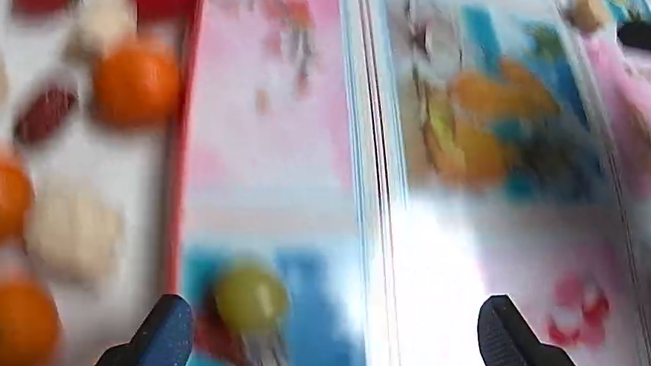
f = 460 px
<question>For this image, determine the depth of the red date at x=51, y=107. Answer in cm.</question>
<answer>15 centimetres</answer>
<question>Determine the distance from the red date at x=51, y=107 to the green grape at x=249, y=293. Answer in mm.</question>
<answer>106 millimetres</answer>
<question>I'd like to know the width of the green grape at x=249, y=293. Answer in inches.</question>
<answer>1 inch</answer>
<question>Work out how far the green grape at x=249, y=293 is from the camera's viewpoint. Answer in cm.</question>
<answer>15 centimetres</answer>
